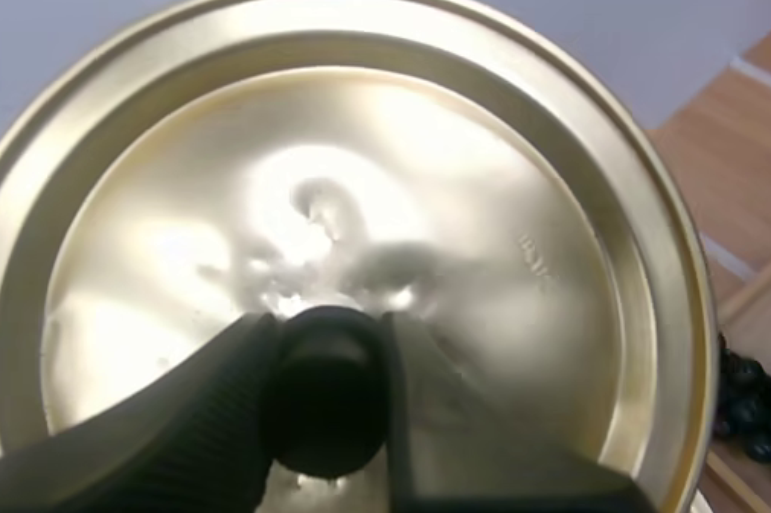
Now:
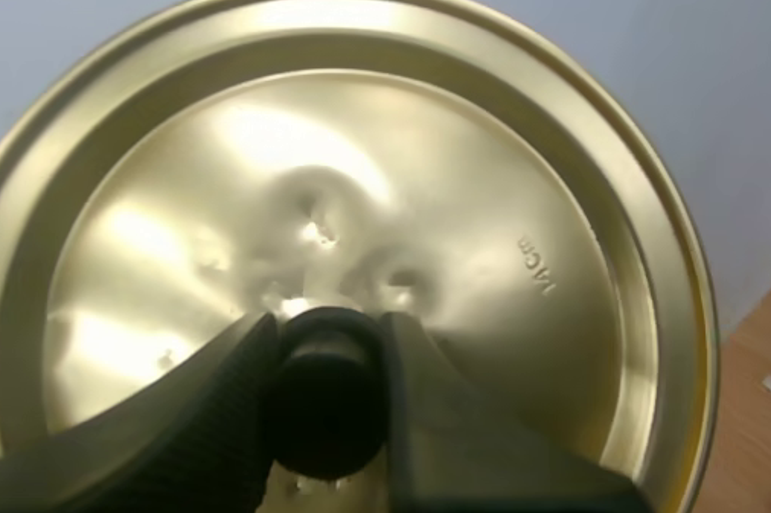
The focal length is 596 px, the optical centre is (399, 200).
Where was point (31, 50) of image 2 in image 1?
out of view
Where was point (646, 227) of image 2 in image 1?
moved
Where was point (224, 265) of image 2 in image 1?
moved
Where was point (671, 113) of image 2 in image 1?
out of view
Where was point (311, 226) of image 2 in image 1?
moved
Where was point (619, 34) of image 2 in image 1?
out of view
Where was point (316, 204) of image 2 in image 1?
moved
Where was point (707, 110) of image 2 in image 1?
out of view
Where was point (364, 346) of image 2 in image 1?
on the gripper
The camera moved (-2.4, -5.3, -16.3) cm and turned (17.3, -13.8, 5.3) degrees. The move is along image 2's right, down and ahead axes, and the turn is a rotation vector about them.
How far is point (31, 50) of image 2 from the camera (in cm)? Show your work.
Same point in image 1: out of view, so can't triangulate
Depth by eye ≈ 26.8 cm
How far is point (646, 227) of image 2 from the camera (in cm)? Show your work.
Same point in image 1: it moved, so can't triangulate
Depth by eye ≈ 14.8 cm
